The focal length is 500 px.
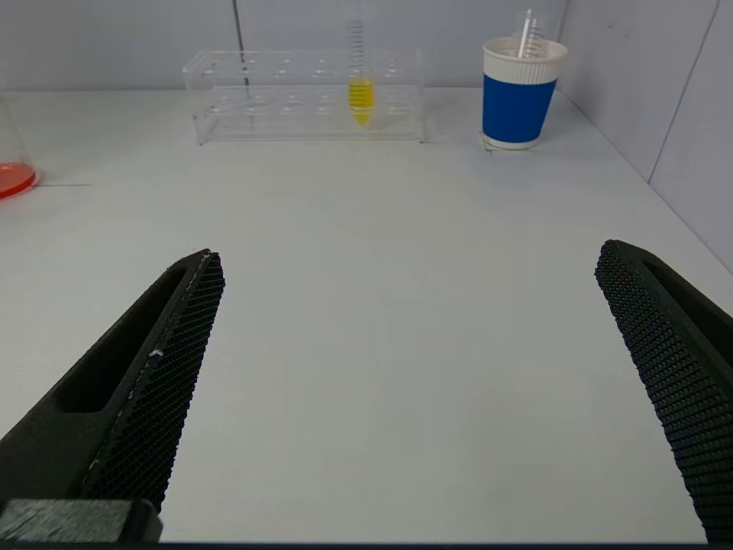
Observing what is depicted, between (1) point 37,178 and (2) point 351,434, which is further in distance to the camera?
(1) point 37,178

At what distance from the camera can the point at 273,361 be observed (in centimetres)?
28.3

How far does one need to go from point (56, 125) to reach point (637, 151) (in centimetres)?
61.6

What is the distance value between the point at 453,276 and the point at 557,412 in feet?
0.39

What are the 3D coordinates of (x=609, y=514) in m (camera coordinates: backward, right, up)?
(-0.211, 0.105, -0.104)

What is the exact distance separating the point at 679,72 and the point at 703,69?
3.0 centimetres

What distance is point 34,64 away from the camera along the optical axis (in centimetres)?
64.7

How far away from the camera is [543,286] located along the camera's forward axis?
0.33m

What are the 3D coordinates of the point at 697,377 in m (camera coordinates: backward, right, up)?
(-0.083, 0.056, -0.017)

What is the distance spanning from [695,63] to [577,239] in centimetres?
16.6

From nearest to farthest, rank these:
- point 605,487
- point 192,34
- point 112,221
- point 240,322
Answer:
point 605,487
point 240,322
point 112,221
point 192,34

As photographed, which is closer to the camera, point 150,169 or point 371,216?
point 371,216

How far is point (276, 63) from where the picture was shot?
0.65 metres

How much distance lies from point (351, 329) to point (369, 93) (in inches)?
11.43

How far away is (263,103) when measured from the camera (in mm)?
524

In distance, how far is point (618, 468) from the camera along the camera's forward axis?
22.8 cm

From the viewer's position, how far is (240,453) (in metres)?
0.24

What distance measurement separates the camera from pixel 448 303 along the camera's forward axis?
321 mm

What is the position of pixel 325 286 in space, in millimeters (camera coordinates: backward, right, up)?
(-336, -28, -8)

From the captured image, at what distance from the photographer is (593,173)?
0.46 metres

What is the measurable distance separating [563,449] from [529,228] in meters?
0.20

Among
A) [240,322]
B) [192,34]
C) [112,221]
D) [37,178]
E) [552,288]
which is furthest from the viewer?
[192,34]

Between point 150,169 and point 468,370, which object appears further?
point 150,169
